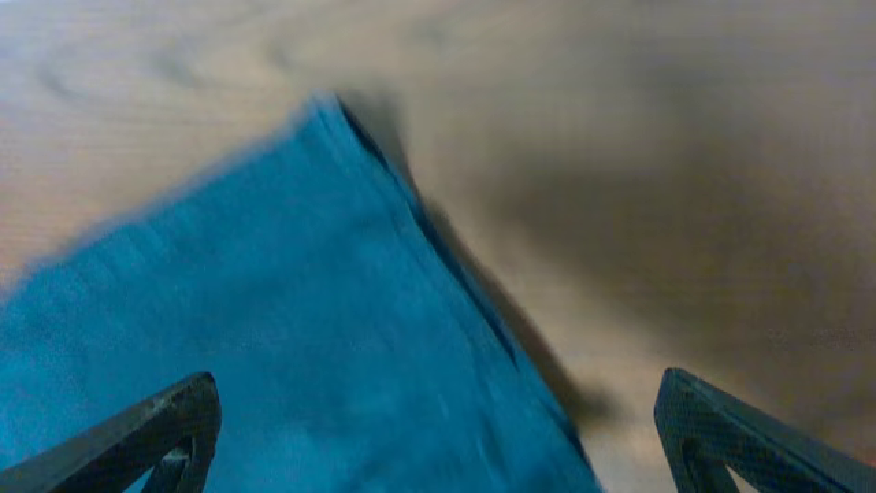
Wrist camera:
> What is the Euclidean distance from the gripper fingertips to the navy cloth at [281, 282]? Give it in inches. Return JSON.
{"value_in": 7.4}
